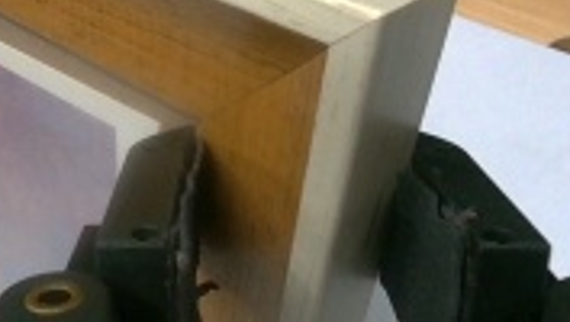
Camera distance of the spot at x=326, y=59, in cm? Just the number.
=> 7.4
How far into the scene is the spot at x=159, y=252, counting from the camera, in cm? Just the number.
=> 6.9
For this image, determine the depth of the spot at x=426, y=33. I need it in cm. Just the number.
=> 8.3
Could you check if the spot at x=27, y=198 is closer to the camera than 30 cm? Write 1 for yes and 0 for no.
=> 1
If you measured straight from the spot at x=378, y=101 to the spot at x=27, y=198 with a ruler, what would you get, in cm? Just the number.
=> 10.0
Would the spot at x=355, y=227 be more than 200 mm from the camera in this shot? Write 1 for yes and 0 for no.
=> 0
